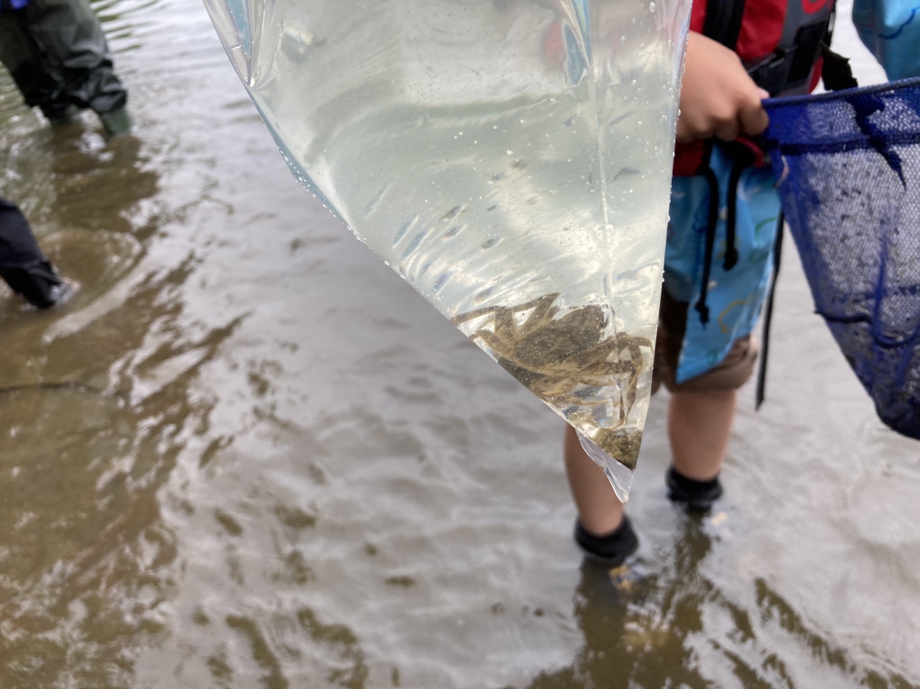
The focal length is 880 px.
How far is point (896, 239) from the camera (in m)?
0.75
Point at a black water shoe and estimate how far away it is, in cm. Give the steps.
Position in the image: (607, 544)
Endpoints: (575, 541), (637, 544)
Size in the image = sqrt((637 - 575)^2 + (544 - 541)^2) = 62 px
True size ≈ 7.5 cm
Distance from the camera = focal length * true size / size in the image = 880 * 7.5 / 62 = 106.5 cm
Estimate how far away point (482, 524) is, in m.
1.15
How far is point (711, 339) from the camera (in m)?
0.88
